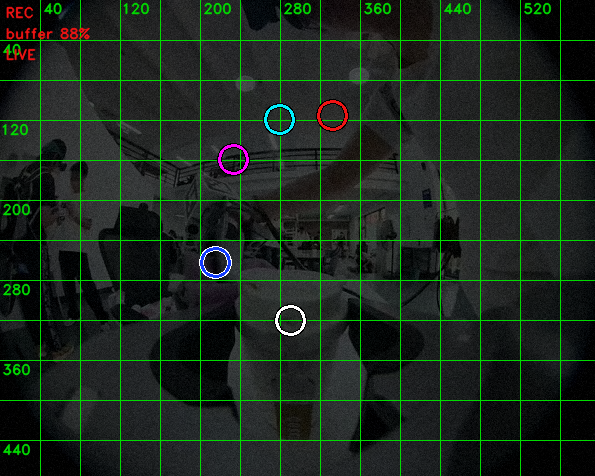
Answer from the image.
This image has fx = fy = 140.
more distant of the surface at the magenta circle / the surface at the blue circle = the surface at the magenta circle
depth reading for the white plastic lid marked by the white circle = 0.05 m
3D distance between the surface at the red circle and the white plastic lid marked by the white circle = 5.73 m
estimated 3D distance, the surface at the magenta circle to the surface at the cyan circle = 2.33 m
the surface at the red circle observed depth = 3.81 m
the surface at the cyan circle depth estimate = 4.33 m
